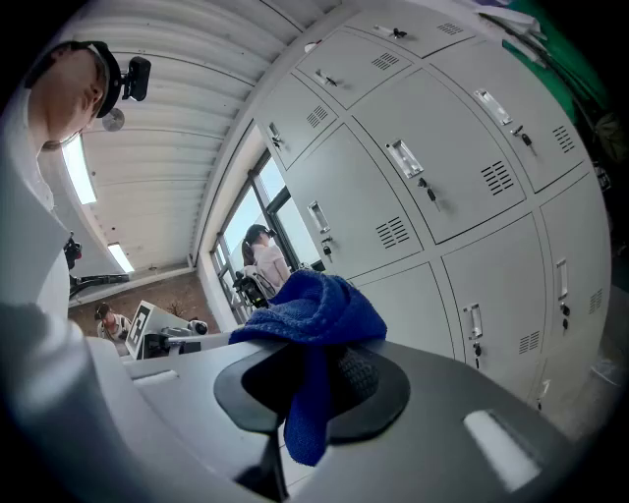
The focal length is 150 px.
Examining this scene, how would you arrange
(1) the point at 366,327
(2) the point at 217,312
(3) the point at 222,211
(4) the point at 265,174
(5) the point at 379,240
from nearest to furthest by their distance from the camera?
(1) the point at 366,327 → (5) the point at 379,240 → (4) the point at 265,174 → (3) the point at 222,211 → (2) the point at 217,312

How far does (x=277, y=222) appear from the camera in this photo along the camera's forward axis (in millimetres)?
1536

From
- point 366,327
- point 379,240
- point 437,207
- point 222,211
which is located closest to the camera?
point 366,327

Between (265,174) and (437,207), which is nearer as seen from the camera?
(437,207)

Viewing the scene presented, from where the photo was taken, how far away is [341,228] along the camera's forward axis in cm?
41.3

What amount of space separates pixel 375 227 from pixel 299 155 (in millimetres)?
356

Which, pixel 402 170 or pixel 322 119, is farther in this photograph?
pixel 322 119

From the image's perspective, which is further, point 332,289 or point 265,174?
point 265,174

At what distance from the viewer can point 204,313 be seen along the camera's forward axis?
3020mm

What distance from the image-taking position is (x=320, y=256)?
0.470 meters

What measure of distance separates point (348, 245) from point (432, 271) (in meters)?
0.224

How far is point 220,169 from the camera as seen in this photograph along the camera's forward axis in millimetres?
1606

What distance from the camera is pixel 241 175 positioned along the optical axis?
177.5cm

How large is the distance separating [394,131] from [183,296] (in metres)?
4.480

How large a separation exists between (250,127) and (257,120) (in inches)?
44.27

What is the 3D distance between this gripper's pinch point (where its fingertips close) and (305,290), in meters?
0.025

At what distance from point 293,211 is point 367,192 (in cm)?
114.3

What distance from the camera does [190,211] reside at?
6.773 ft

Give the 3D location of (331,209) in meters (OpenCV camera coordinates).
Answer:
(0.044, -0.123, 0.422)

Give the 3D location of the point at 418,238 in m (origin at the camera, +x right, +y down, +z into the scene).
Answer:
(0.233, -0.032, 0.303)

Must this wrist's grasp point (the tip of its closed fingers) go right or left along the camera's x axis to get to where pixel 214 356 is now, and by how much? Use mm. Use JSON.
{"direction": "left", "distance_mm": 40}

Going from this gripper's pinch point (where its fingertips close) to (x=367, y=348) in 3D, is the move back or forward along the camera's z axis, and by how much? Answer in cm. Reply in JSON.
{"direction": "back", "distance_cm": 3.5}

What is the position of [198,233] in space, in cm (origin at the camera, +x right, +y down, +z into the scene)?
(-228.2, -36.2, 241.9)

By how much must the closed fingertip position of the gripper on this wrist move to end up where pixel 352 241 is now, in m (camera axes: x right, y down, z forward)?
(0.105, -0.083, 0.294)

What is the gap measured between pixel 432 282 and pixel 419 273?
1.54 inches

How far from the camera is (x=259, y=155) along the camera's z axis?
1.644m

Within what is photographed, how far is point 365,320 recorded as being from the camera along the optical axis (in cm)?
8.9
